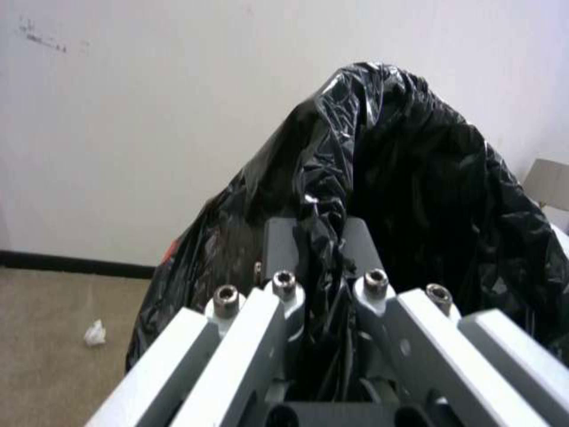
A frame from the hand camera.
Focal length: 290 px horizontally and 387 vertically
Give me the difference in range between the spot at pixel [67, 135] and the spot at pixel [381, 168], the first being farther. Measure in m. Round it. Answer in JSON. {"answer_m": 0.91}
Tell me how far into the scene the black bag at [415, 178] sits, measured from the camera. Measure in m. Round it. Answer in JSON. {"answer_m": 0.21}
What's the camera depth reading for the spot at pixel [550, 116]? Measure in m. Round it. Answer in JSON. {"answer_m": 2.28}
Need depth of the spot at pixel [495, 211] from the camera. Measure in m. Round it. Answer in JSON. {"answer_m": 0.21}
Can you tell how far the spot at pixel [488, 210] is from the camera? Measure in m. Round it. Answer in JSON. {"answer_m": 0.22}
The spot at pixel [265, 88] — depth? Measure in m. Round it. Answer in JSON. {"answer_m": 1.38}
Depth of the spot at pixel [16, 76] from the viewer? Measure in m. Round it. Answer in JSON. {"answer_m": 1.02}
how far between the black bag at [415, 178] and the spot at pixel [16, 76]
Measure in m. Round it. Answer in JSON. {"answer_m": 1.36}
